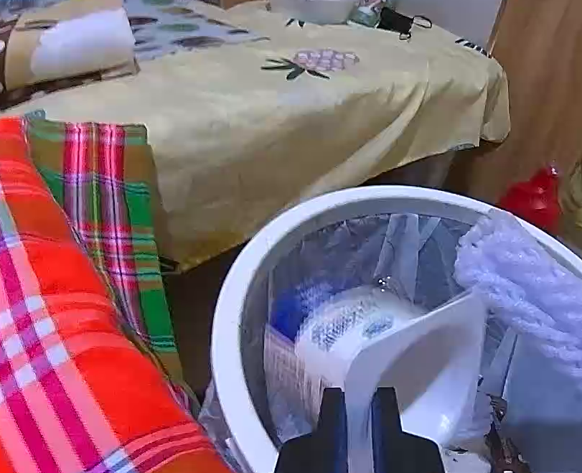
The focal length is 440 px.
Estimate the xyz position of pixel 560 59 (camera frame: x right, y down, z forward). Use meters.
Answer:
(0.554, -0.401, 0.768)

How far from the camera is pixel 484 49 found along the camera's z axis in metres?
0.890

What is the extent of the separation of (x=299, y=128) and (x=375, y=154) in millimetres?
176

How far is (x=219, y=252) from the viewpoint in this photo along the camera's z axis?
59.7 cm

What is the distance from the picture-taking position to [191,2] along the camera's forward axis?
3.357 feet

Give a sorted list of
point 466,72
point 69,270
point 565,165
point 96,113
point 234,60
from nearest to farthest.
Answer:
point 69,270
point 96,113
point 234,60
point 466,72
point 565,165

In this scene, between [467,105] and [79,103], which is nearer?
[79,103]

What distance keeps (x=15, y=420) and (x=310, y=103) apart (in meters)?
0.536

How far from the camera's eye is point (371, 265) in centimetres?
29.2

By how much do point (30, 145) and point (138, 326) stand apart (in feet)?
0.649

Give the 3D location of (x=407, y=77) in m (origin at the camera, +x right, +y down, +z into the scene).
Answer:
(0.189, -0.278, 0.709)

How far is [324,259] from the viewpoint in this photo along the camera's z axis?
0.887ft

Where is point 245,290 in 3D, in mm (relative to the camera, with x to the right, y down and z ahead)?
(-21, 24, 201)

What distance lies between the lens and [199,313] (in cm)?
62.1

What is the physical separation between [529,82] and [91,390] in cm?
100.2

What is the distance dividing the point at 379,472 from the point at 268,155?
0.515 m

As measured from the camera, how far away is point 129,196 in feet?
1.314

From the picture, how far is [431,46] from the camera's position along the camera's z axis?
856 mm

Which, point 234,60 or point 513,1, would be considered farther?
point 513,1

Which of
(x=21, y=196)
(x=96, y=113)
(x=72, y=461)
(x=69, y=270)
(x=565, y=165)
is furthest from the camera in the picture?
(x=565, y=165)

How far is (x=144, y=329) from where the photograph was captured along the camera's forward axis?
328mm

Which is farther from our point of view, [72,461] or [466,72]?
[466,72]

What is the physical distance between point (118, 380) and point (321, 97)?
523mm
